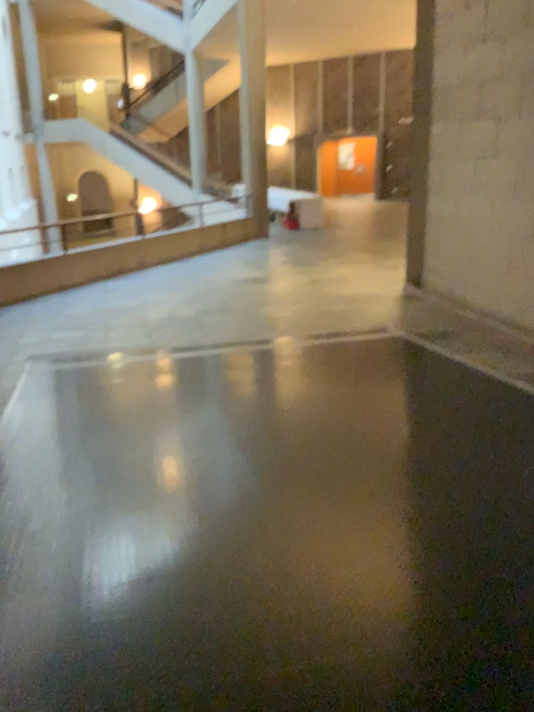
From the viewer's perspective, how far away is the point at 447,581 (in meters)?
2.44

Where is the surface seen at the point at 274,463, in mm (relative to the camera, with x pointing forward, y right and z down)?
(3531, 40, 574)

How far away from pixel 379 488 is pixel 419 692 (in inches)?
52.4

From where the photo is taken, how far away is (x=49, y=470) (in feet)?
11.8

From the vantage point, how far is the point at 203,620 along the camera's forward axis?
2.27m

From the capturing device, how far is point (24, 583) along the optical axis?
253 cm

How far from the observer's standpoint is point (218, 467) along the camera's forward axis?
3537 millimetres

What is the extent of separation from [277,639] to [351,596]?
34 cm

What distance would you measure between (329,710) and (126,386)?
3.33 m

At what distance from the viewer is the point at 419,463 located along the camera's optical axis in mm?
3428

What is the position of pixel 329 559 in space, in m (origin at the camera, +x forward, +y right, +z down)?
(2.61, 0.25, 0.80)

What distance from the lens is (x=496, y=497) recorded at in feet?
9.95

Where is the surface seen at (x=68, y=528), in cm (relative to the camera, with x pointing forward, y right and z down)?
(293, -88, 77)

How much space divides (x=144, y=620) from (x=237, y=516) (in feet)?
2.60

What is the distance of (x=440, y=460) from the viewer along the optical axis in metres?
3.44

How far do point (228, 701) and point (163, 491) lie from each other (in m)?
1.46

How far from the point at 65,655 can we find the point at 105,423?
2.20m

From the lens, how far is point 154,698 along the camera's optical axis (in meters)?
1.93
